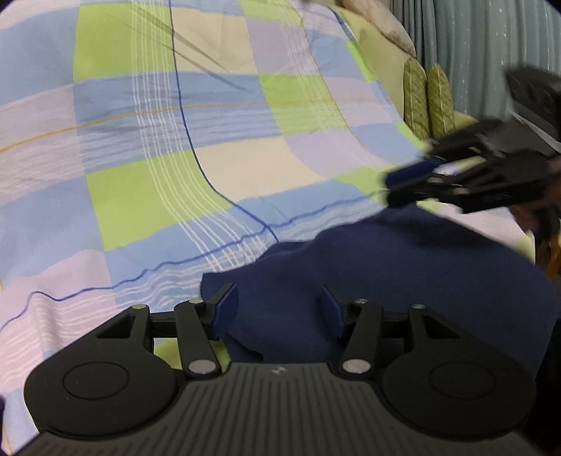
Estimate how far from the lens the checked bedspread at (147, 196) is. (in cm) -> around 32.4 cm
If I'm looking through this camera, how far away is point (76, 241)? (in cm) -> around 25.1 cm
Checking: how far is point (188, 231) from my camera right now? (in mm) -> around 268 mm
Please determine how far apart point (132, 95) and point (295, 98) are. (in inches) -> around 12.6 in
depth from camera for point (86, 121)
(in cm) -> around 27.3 cm
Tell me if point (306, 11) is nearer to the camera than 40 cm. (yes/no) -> no
